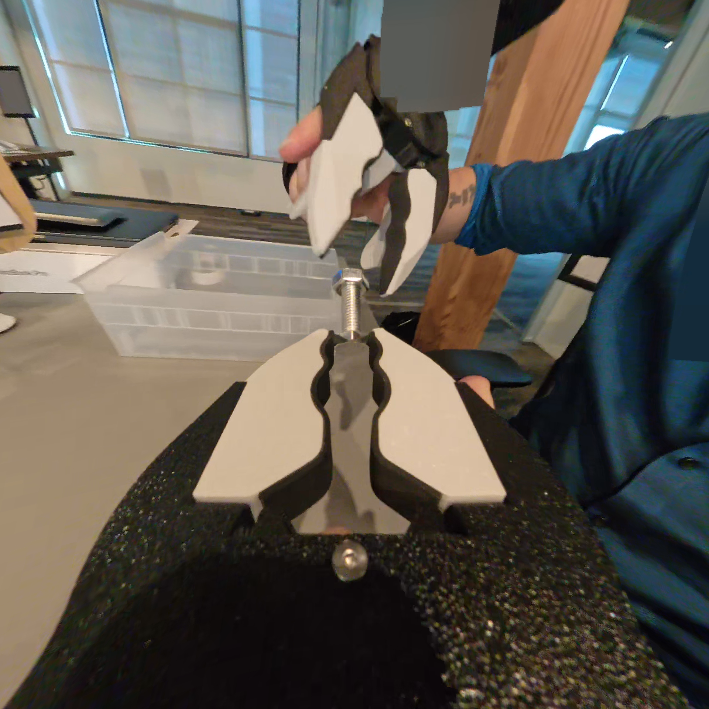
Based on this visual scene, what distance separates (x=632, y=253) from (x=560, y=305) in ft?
7.063

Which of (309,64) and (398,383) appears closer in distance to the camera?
(398,383)

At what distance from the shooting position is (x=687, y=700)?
0.855 ft

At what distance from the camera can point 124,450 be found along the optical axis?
26.8 centimetres

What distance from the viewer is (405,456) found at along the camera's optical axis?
7.1 centimetres

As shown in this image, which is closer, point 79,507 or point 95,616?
point 95,616

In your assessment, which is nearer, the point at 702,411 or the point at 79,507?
the point at 79,507

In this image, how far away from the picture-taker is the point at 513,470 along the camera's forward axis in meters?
0.068

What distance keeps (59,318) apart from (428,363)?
0.546 m

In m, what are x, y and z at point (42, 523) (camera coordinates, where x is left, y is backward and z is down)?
(0.223, -0.213, 0.121)

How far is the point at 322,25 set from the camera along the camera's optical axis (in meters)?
3.560

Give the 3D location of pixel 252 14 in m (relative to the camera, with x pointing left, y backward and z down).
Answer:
(1.209, -3.536, -4.045)

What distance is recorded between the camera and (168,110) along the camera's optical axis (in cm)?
391.0

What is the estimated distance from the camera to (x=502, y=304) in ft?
9.449

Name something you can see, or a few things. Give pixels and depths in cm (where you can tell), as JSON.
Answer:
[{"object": "clear plastic bin", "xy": [211, 295]}, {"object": "silver hex nut", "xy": [351, 279], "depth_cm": 14.6}, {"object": "wooden post", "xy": [521, 126], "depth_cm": 69.3}, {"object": "table", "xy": [76, 422], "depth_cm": 28.5}, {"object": "silver bolt", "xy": [351, 311], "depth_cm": 14.4}]

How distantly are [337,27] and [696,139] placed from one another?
5.005 meters

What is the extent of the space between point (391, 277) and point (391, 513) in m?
0.197

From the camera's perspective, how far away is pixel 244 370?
1.242ft
